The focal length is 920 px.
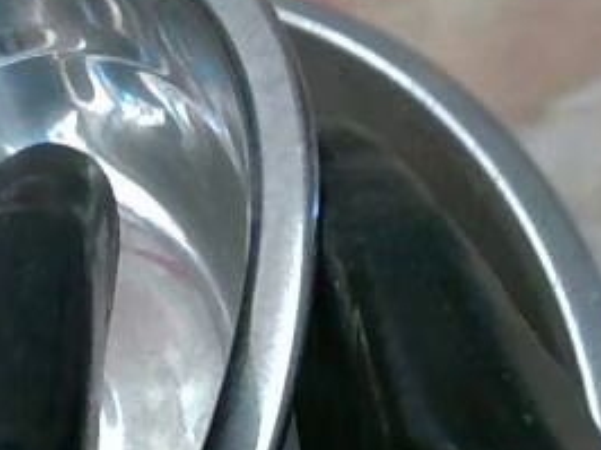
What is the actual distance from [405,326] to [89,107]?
0.296 ft

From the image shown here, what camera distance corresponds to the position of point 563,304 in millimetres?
110

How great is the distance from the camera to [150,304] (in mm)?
141

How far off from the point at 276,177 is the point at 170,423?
0.211ft

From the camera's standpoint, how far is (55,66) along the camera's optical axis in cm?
14.2

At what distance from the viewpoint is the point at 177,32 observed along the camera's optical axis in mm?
115

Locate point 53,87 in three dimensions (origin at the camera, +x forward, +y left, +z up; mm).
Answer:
(144, 40, 22)

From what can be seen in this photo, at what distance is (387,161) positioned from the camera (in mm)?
87

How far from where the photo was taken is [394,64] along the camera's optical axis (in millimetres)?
128

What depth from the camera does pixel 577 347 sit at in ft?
0.35

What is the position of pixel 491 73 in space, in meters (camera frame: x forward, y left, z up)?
(0.177, -0.035, 0.028)

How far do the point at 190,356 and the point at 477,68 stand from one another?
0.08 m

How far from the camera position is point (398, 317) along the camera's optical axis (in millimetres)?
65

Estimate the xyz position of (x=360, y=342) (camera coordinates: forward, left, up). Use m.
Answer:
(0.065, -0.004, -0.008)

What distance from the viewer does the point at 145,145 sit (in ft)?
0.44

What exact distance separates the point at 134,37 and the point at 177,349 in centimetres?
4.7
